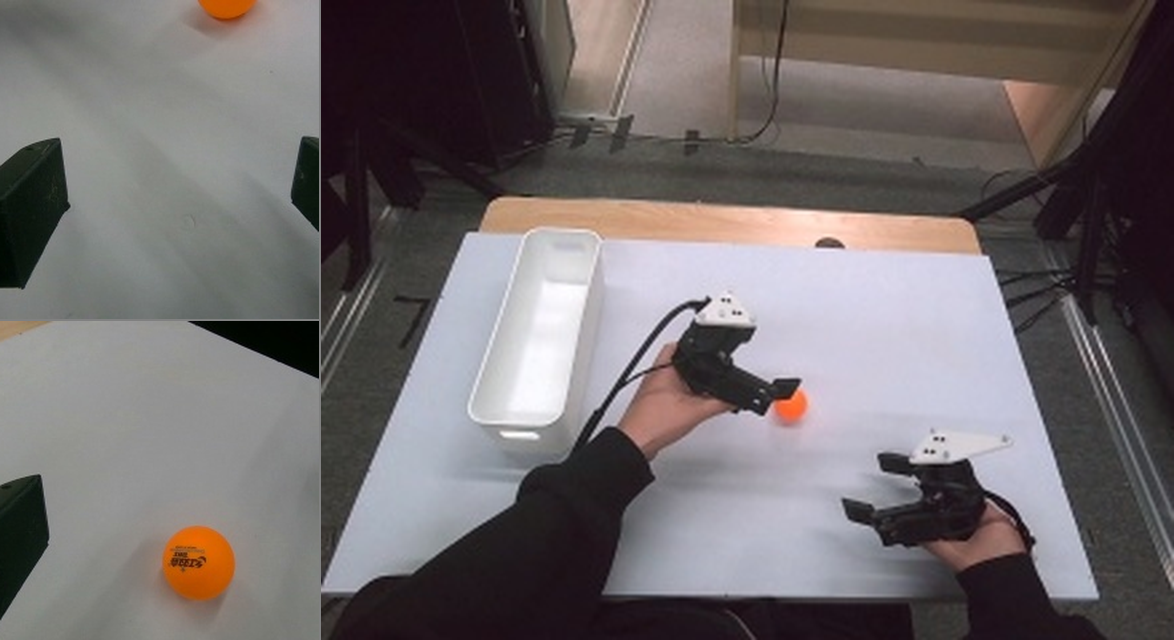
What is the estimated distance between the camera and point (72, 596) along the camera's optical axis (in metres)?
0.16

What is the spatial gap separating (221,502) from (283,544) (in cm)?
5.3

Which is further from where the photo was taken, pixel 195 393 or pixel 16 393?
pixel 195 393

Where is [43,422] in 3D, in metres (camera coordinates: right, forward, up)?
(-0.096, 0.236, 0.048)

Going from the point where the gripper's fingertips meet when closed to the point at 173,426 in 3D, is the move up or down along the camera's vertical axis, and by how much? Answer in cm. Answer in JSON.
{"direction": "up", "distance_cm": 5.1}

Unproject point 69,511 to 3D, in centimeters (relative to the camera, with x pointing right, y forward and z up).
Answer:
(-5.9, 19.1, -2.1)

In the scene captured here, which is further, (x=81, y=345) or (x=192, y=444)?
(x=81, y=345)

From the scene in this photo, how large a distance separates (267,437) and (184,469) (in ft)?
0.33

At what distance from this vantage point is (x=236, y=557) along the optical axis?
192 mm

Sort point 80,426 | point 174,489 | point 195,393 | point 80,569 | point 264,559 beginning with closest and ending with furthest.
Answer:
point 80,569 → point 264,559 → point 174,489 → point 80,426 → point 195,393

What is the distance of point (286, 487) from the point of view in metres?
0.24

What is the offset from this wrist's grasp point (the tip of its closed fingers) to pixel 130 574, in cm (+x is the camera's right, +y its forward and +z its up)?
(-2.6, 6.0, -5.4)

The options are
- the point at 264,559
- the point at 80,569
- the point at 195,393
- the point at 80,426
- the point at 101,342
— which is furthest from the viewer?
the point at 101,342

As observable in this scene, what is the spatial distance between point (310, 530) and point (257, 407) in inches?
5.69

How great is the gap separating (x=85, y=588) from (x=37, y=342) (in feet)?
0.89

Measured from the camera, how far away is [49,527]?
181mm

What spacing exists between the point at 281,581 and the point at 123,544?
10.5 centimetres

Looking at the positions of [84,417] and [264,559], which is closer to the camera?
[264,559]

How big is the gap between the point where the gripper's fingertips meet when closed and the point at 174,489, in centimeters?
10.7

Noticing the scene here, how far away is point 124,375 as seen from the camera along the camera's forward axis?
29.8cm

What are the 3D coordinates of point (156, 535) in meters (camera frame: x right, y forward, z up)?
(-0.002, 0.191, -0.036)

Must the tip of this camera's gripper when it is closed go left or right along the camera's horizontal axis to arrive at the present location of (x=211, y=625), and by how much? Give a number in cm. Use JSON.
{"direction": "right", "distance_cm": 2.0}

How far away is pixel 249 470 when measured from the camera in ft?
0.81

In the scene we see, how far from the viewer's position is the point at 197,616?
0.16 metres

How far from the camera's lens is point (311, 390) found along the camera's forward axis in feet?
1.13

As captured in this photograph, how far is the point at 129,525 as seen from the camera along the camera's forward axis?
7.58 inches

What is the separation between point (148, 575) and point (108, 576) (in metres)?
0.02
